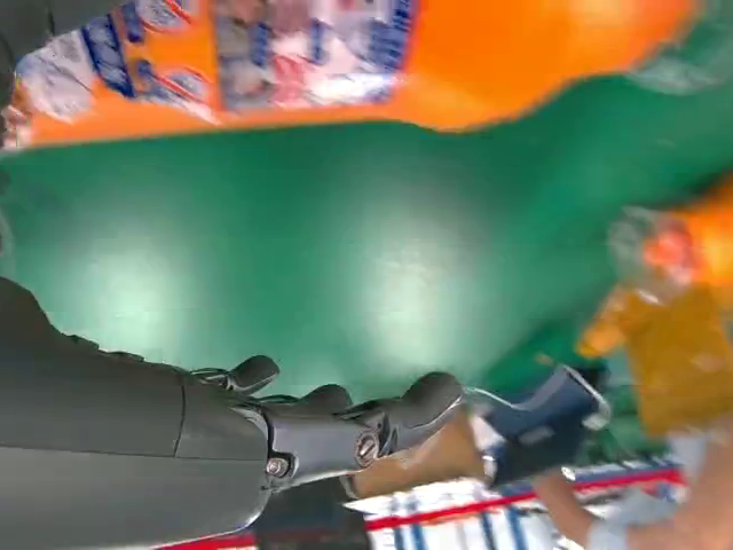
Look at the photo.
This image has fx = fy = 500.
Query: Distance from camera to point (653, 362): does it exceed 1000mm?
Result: nope
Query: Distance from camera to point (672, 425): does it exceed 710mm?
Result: nope
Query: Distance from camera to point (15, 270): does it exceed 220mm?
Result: yep
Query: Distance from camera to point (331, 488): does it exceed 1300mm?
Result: yep
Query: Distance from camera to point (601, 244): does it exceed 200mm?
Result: yep
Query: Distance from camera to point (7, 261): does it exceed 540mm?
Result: nope
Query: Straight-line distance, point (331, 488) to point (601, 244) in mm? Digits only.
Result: 1549
